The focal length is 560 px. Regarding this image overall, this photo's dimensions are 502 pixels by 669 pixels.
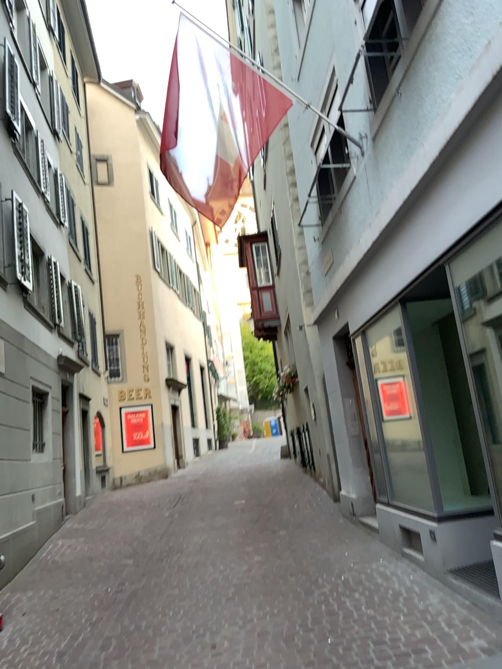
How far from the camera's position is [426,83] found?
3.81 m

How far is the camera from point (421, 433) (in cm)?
465

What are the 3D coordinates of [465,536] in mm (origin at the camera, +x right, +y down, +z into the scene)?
(1691, 1610, 4445)

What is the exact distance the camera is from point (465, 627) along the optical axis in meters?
3.57

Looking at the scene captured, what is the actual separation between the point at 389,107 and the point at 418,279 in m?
1.57

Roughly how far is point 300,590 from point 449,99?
153 inches

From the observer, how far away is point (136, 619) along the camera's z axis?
4.66 metres

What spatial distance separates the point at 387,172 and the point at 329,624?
138 inches

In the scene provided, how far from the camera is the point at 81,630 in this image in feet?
15.2

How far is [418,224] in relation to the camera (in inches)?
166

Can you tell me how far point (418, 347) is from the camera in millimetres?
4711

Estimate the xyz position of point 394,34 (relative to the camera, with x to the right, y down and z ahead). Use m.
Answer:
(1.07, -2.23, 4.20)

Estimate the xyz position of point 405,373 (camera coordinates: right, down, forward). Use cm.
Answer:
(135, 36, 493)

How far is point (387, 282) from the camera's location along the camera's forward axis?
16.3 feet

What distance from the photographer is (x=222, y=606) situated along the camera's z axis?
4652mm
